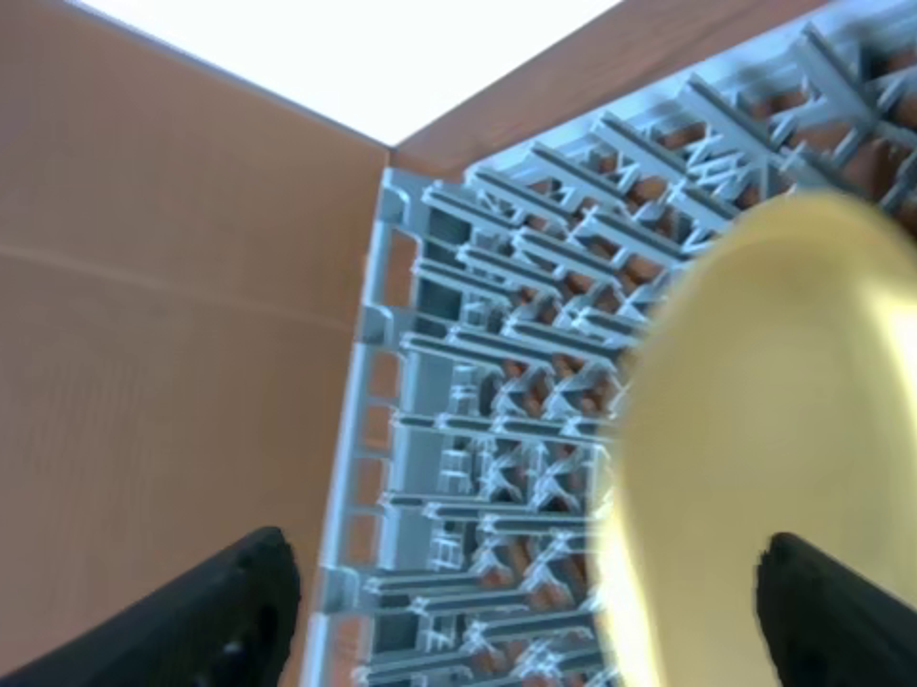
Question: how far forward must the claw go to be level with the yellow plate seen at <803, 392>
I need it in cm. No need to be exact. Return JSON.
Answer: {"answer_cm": 11}

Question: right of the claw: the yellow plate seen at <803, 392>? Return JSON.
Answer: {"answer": true}

